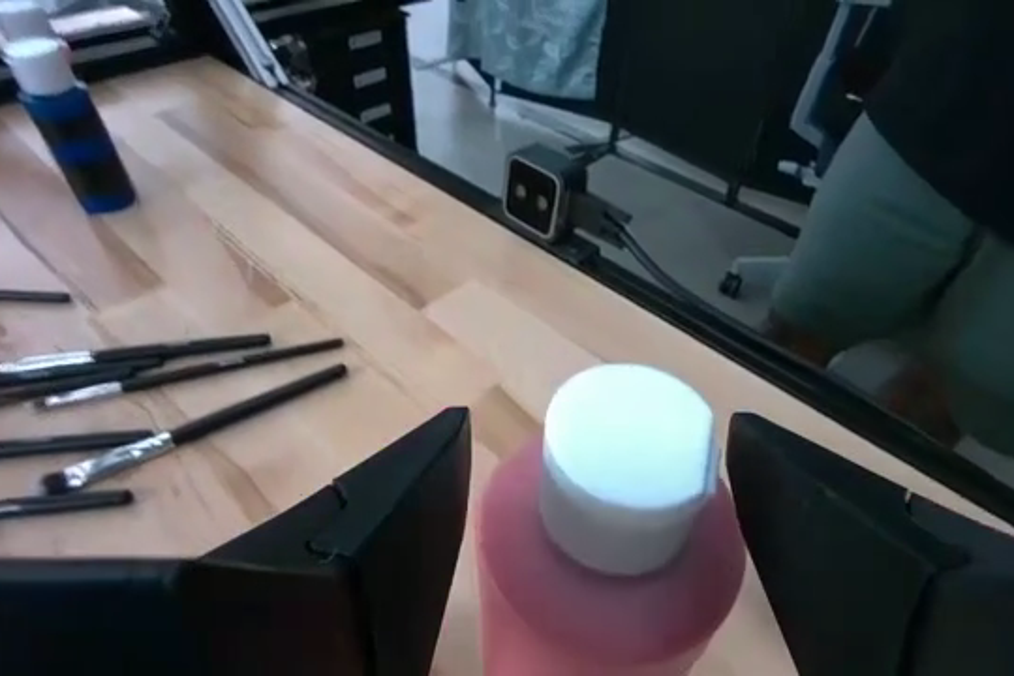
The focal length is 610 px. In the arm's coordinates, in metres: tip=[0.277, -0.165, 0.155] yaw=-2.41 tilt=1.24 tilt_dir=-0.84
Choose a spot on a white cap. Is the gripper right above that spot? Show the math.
White cap: pixel (628, 487)
Where the gripper would land: (602, 449)
Gap right in the image ≈ 0.002 m
Gap up in the image ≈ -0.016 m
Image right, in the arm's axes = (cos(yaw), sin(yaw)) = (cos(-2.41), sin(-2.41)) = (-0.744, -0.668)
Image up, in the arm's axes = (-sin(yaw), cos(yaw)) = (0.668, -0.744)
Move = gap right · image right + gap up · image up = 0.002 · (-0.744, -0.668) + (-0.016) · (0.668, -0.744) = (-0.012, 0.011) m
Target = tip + move = (0.277, -0.165) + (-0.012, 0.011) = (0.265, -0.154) m
Distance to move = √((-0.012)² + 0.011²) = 0.016 m
Lined up (within 0.02 m)? 0.016 < 0.02, so yes
